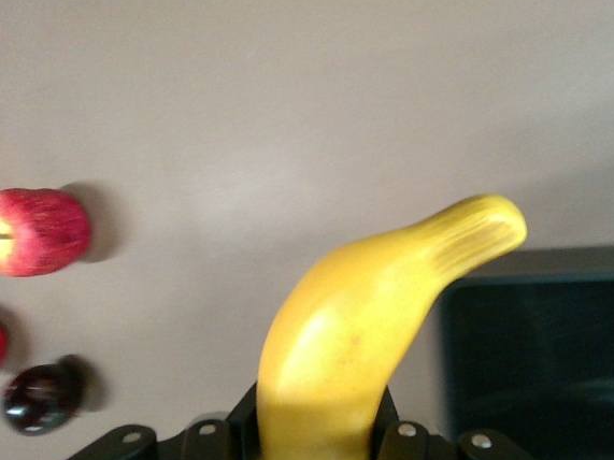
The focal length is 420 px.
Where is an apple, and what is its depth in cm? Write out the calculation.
Position in the image: (44, 223)
Opposite edges: (45, 189), (45, 273)
Apparent size = 273 − 189 = 84 px
True size ≈ 6.4 cm
Depth = focal length × true size ÷ apparent size = 420 × 6.4 ÷ 84 = 32.0 cm
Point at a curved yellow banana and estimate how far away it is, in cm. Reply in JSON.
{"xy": [345, 328], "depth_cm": 11.7}
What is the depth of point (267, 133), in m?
0.306
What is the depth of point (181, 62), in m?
0.310
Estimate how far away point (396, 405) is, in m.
0.329
